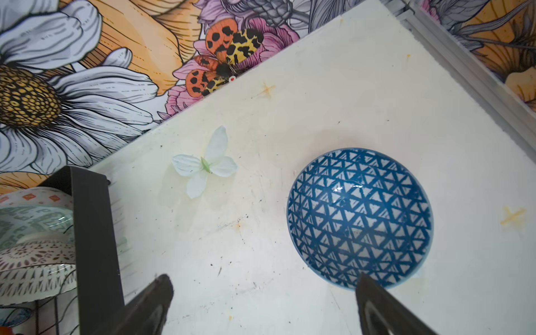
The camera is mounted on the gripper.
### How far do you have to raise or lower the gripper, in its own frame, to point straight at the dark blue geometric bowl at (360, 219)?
down: 3.3 centimeters

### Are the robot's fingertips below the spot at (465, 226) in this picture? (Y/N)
Y

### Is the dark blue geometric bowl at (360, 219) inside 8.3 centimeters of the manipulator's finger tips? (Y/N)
N

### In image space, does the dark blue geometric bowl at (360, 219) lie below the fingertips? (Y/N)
N

